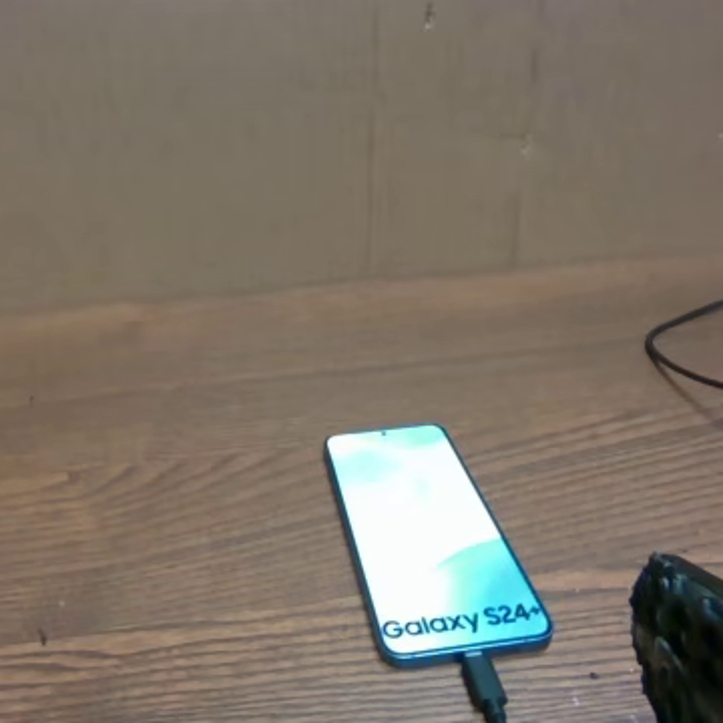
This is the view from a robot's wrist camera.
side-to-side offset of the phone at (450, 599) from fingertips
Roughly is fine. Answer in a sentence.
The off-center distance of the phone from the gripper centerline is 79mm right.
The phone: still ahead of the fingertips after they advance 60mm in the direction they face?
Yep.
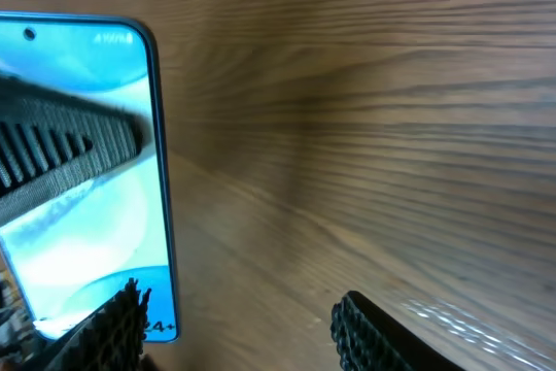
side-to-side offset of the phone at (91, 241) from fingertips
Roughly is fine. Answer in a sentence.
The off-center distance of the phone at (91, 241) from the gripper centerline is 68mm left.
The phone at (91, 241): still ahead of the fingertips after they advance 20mm in the direction they face?
Yep.
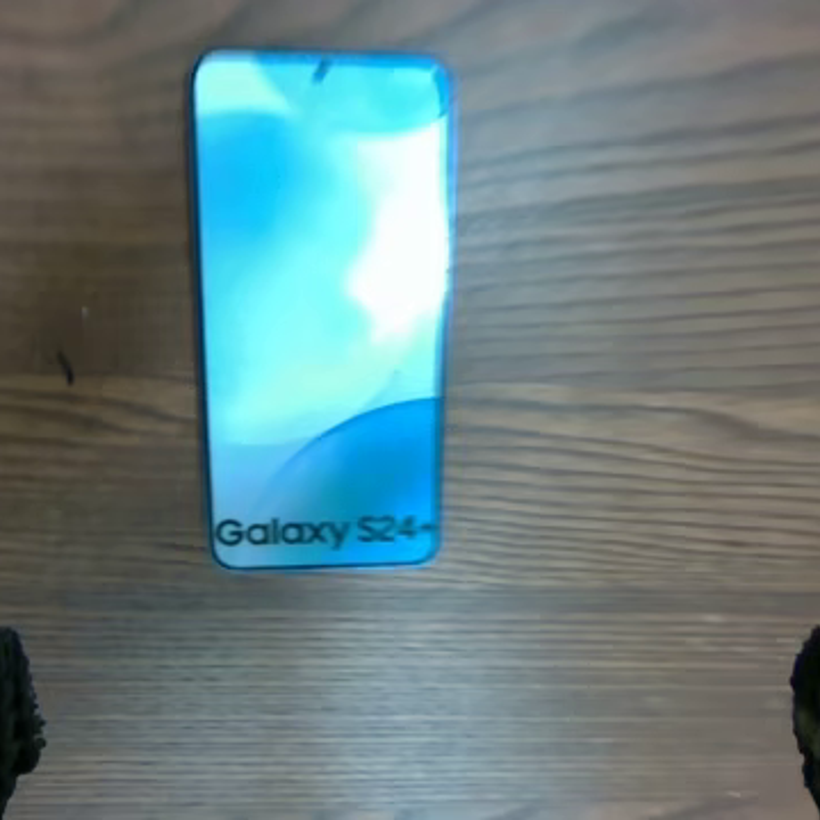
side-to-side offset of the phone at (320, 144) from fingertips
Roughly is fine. Answer in a sentence.
The off-center distance of the phone from the gripper centerline is 22mm left.
The phone: still ahead of the fingertips after they advance 200mm in the direction they face?
Nope.
